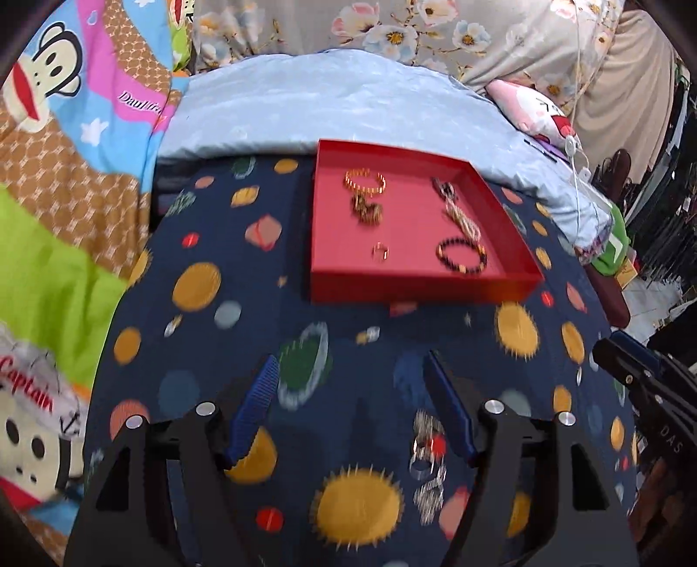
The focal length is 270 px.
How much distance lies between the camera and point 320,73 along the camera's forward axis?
2.170 ft

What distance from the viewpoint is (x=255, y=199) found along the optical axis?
1.048 ft

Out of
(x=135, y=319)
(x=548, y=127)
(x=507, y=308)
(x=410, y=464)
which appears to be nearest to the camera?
(x=410, y=464)

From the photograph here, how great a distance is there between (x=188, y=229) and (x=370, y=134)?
316 mm

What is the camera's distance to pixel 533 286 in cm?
24.3

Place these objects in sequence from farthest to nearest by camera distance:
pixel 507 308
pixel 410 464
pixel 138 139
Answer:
pixel 138 139, pixel 507 308, pixel 410 464

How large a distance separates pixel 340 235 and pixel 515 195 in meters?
0.390

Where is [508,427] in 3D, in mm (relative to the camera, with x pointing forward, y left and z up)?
(61, -48, -43)

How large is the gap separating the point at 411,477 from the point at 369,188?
332 millimetres

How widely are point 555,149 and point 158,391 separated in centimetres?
132.2

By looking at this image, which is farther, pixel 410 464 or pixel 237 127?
pixel 237 127

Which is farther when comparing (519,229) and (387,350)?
(519,229)

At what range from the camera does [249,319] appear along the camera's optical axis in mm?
223

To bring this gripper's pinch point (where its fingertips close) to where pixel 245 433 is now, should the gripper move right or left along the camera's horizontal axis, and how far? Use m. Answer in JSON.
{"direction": "left", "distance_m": 0.034}

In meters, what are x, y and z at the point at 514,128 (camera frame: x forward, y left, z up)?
(0.745, -0.628, 0.588)

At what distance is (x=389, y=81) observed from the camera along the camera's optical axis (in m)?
0.710

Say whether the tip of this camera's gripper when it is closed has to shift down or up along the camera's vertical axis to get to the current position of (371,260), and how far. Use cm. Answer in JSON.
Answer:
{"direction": "up", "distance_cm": 5.9}

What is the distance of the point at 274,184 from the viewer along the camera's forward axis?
1.124 feet

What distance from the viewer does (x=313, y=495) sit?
14.7 cm

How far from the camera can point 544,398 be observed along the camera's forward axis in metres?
0.207

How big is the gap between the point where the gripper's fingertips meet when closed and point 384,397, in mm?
94

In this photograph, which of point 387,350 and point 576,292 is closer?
point 387,350

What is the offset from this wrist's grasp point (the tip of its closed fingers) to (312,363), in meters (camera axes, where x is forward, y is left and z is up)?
(0.078, 0.029, -0.030)

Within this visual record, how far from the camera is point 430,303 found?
256mm

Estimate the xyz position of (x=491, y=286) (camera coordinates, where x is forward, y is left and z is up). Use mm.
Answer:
(235, -139, -3)

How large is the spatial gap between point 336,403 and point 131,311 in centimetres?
22.1

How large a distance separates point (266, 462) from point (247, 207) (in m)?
0.278
